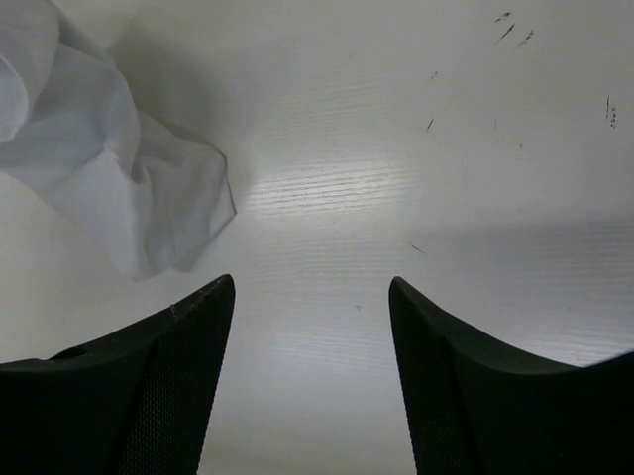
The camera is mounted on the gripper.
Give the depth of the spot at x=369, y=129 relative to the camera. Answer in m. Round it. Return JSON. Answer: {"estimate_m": 0.31}
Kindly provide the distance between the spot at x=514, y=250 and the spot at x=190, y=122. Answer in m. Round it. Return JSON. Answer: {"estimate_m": 0.30}
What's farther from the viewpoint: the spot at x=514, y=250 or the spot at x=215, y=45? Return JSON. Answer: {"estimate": "spot at x=215, y=45"}
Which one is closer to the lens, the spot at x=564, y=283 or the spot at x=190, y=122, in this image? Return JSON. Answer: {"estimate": "spot at x=564, y=283"}
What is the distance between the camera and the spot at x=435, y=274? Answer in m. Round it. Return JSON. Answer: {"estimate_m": 0.31}
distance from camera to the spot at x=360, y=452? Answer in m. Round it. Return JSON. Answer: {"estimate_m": 0.35}
